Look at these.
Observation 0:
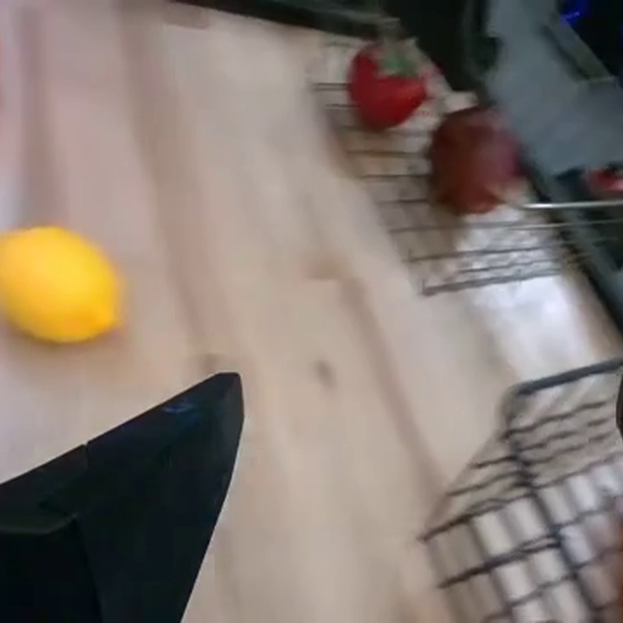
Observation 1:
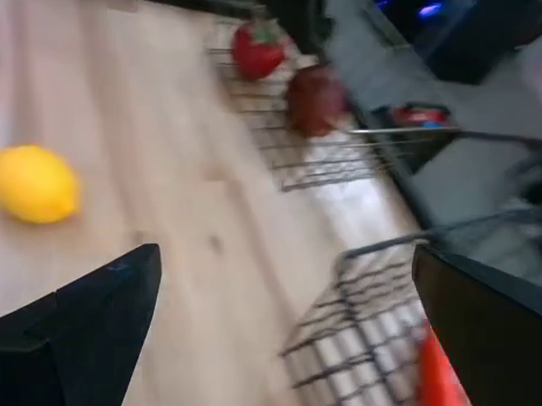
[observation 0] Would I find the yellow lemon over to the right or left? left
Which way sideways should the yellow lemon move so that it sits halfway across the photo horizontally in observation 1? right
